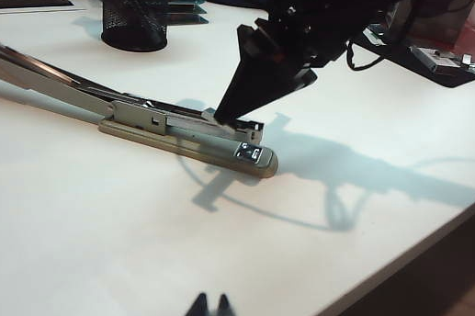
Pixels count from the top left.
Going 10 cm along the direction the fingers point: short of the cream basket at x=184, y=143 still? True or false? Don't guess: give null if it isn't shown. null
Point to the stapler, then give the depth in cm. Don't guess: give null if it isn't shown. x=135, y=113, 36.6 cm
